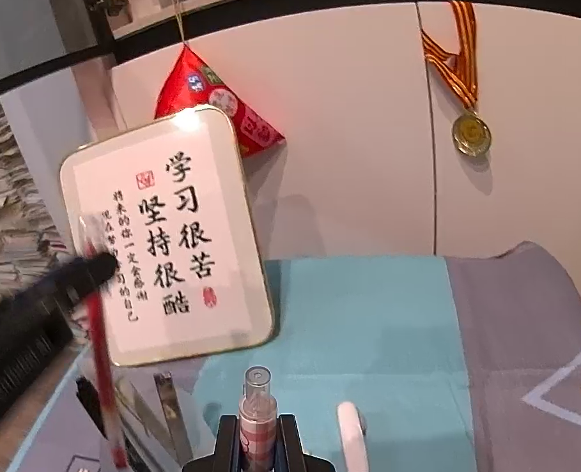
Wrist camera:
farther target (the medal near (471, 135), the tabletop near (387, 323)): The medal
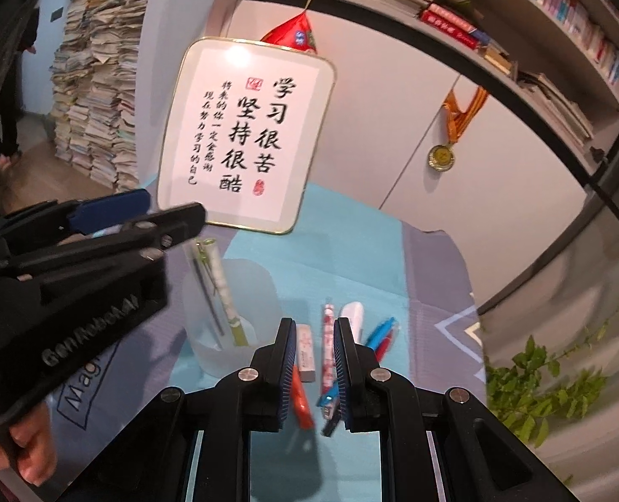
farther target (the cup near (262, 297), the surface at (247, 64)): The surface at (247, 64)
